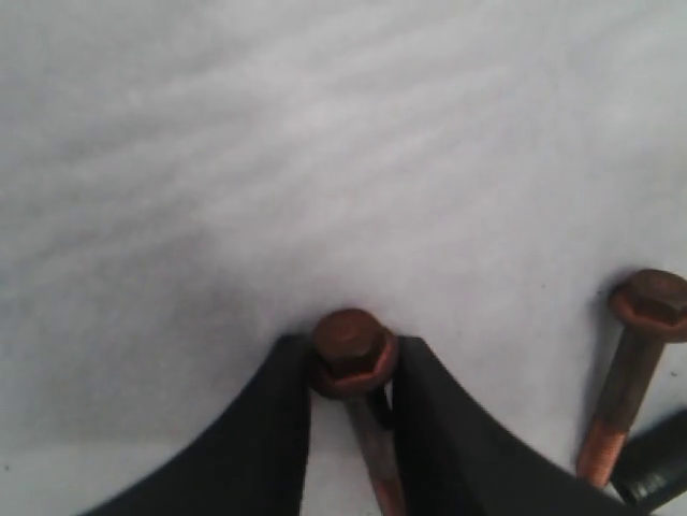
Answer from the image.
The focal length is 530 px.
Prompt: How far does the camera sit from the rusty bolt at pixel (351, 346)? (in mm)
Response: roughly 102 millimeters

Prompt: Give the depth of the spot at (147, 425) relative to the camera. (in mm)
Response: roughly 113 millimeters

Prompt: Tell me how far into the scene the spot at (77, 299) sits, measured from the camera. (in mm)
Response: roughly 99 millimeters

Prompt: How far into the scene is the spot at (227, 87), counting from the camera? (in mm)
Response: roughly 91 millimeters

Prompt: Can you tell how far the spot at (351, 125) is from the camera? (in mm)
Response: roughly 96 millimeters

